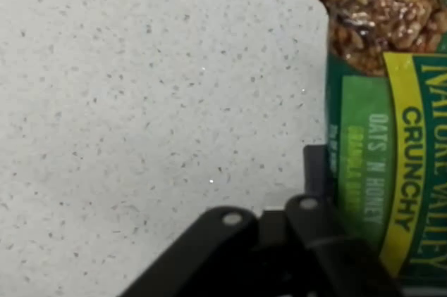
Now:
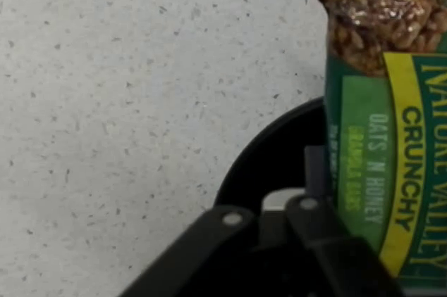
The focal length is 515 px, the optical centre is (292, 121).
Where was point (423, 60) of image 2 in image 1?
moved
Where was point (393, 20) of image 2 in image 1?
moved
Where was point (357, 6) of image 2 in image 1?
moved
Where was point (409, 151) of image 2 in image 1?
moved
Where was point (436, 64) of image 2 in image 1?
moved
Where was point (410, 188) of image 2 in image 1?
moved
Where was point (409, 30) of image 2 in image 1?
moved
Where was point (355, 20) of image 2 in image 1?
moved
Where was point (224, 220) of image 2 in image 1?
on the gripper
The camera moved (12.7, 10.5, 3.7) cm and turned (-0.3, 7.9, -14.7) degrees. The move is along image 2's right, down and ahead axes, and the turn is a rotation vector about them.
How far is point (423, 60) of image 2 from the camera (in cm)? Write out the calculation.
Match in image 1: it moved, so can't triangulate
Depth by eye ≈ 13.3 cm
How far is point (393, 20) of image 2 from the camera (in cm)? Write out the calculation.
Match in image 1: it moved, so can't triangulate
Depth by eye ≈ 13.2 cm
